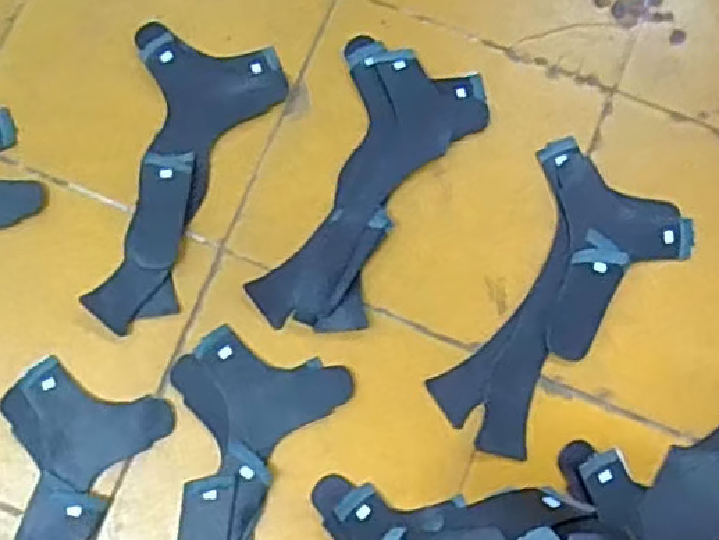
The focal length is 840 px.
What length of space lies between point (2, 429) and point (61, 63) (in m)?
0.244

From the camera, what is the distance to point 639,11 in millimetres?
576

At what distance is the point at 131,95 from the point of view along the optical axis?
0.565 metres

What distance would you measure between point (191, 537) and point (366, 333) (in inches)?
6.51

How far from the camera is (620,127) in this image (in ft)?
1.839

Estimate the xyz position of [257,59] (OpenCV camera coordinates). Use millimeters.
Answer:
(-68, -142, 569)

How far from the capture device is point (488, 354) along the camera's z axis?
0.533m

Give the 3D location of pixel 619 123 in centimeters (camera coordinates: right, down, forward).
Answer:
(17.5, -9.8, 56.1)

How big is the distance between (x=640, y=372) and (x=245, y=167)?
287 millimetres

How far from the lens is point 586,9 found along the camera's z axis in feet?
1.885

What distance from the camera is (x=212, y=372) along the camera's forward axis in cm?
53.4

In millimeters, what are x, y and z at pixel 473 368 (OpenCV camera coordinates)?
(72, 62, 533)

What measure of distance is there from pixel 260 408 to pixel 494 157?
0.223 metres

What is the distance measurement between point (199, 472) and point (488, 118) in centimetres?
29.5

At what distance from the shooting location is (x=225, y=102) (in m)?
0.564

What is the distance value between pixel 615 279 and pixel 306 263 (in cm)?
19.8

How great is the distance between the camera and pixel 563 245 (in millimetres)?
541

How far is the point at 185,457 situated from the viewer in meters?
0.528
